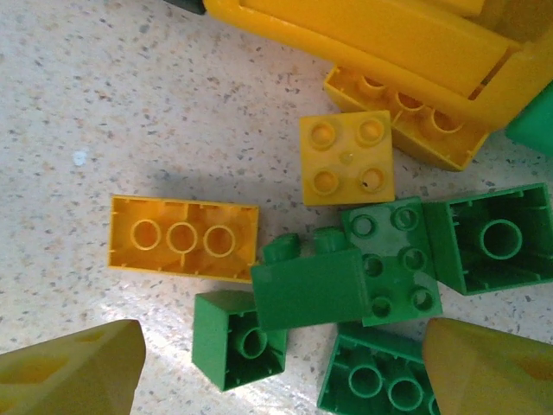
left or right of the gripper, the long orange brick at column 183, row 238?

left

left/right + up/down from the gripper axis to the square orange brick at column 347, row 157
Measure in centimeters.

2.2 centimeters right and 3.8 centimeters up

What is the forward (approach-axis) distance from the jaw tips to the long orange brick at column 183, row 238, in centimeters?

roughly 5.7 centimeters

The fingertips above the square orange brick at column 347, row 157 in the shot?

no

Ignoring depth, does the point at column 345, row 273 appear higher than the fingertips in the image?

yes

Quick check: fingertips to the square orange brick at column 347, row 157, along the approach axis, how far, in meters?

roughly 0.043 meters

